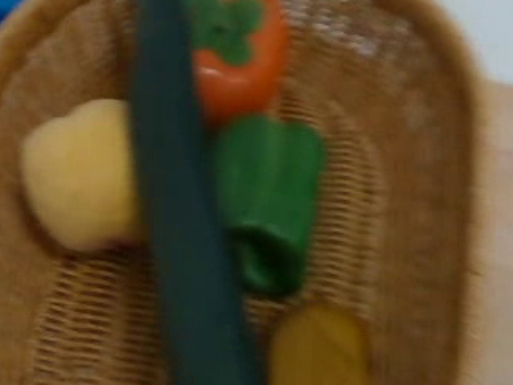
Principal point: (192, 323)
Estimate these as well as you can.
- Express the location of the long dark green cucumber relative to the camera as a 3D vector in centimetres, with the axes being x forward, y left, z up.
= [39.7, -0.4, 0.5]
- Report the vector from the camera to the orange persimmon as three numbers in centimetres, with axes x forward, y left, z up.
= [50.3, -2.4, 14.9]
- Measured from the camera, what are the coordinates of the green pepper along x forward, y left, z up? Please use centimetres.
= [46.0, -3.9, 6.1]
